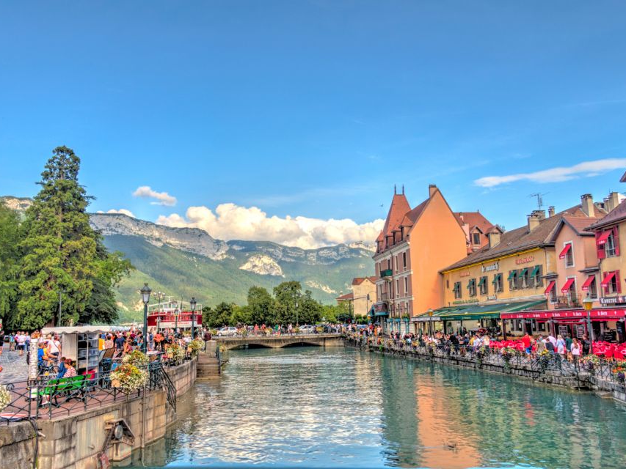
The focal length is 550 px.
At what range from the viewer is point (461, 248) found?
69313 millimetres

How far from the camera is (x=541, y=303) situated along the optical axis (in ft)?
143

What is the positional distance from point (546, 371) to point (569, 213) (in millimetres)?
21292

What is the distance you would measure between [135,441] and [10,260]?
1688 inches

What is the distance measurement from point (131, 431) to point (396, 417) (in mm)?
12068

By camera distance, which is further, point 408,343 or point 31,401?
point 408,343

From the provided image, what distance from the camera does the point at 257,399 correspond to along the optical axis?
1214 inches

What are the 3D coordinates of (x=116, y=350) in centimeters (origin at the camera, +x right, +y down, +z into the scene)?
(-1012, 599, 2835)

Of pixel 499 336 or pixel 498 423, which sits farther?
pixel 499 336

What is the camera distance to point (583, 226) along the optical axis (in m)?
41.1

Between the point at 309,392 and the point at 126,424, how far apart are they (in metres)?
18.1

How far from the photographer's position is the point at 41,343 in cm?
2676

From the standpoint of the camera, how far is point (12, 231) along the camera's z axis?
184 ft

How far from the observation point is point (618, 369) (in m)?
25.4

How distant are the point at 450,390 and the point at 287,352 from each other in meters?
48.6

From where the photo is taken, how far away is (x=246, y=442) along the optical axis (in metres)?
20.1

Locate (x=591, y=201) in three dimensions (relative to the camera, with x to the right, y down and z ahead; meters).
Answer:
(22.63, -2.65, 45.10)

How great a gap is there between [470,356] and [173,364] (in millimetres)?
22341

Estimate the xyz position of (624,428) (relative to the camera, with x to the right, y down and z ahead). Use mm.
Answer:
(11253, 7006, 20066)

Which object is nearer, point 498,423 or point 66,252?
point 498,423

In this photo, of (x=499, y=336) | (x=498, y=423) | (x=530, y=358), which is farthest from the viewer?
(x=499, y=336)

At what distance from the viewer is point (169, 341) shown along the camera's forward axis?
4495cm

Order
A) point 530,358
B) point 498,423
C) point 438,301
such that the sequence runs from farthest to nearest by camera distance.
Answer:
point 438,301 → point 530,358 → point 498,423
